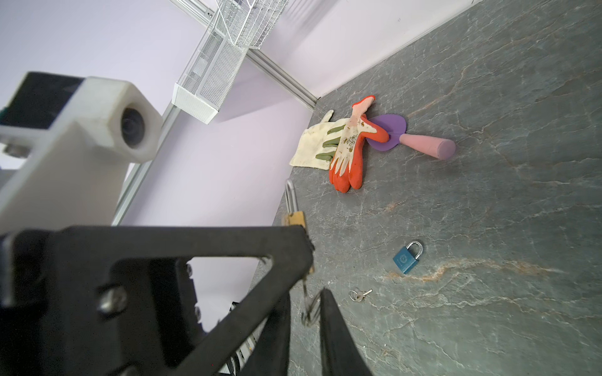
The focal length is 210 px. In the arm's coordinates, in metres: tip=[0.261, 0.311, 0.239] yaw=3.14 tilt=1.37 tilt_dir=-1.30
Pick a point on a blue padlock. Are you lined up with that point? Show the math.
Blue padlock: pixel (406, 257)
Spot straight below the gripper: (302, 301)
Gap right in the image ≈ -0.049 m, ignoring height (the point only appears right of the landing spot because of the viewpoint)
Gap up in the image ≈ 0.097 m
Image right, in the arm's axes = (cos(yaw), sin(yaw)) = (cos(3.14), sin(3.14)) = (-1.000, 0.002)
Image up, in the arm's axes = (-sin(yaw), cos(yaw)) = (-0.002, -1.000)
Move = gap right * image right + gap up * image up = -0.049 * (-1.000, 0.002) + 0.097 * (-0.002, -1.000) = (0.049, -0.097) m
Target = tip + move = (0.261, 0.311) + (0.049, -0.097) = (0.310, 0.214) m
Distance to move = sqrt(0.049^2 + (-0.097)^2) = 0.109 m
Lined up (within 0.02 m)? 0.109 >= 0.02, so no
